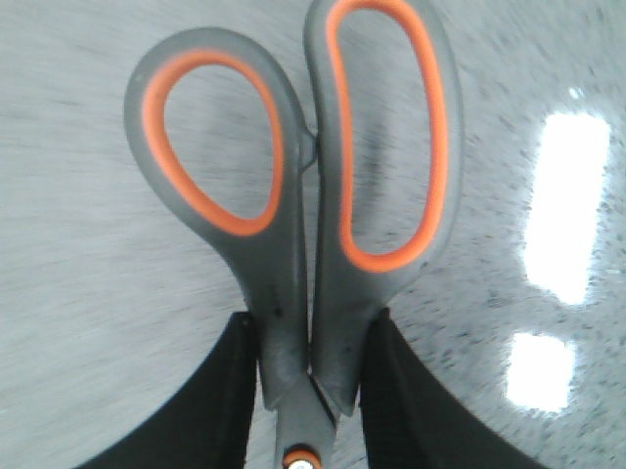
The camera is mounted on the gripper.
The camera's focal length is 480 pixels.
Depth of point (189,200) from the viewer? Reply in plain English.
Maybe 0.109m.
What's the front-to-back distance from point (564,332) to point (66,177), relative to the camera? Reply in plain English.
About 0.056m.
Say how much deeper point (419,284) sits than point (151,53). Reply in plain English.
Something like 0.110m.
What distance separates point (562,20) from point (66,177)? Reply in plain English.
0.249m
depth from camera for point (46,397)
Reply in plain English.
It's about 0.275m away.
